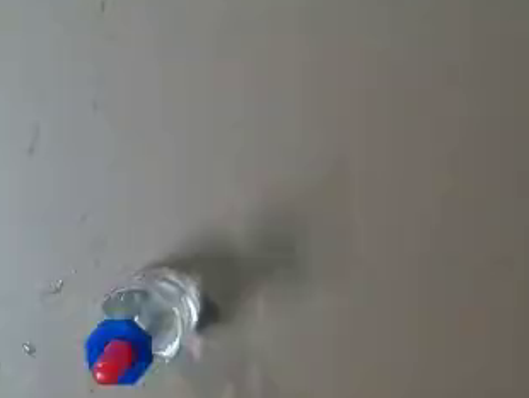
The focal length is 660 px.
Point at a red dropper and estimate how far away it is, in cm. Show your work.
Location: (118, 357)
Edges: (97, 381), (130, 342)
Size in pixels = sqrt((130 - 97)^2 + (381 - 342)^2) = 51 px
Physical size ≈ 2.6 cm
Distance from the camera = focal length * physical size / size in pixels = 660 * 2.6 / 51 = 33.6 cm
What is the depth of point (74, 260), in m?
0.444
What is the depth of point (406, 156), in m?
0.420
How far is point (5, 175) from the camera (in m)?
0.433
